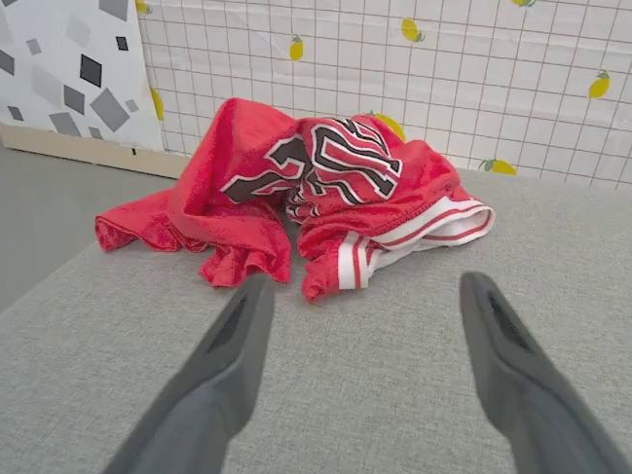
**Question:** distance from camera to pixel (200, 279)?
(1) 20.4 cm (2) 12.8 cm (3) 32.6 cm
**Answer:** (3)

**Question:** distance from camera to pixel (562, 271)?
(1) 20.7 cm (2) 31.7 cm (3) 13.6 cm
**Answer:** (2)

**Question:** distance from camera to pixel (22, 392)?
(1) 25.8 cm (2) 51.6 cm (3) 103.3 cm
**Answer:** (1)

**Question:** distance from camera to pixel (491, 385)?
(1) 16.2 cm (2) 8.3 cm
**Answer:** (2)

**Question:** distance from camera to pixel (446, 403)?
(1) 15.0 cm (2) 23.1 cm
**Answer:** (2)

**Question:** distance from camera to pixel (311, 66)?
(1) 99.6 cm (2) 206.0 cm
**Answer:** (1)

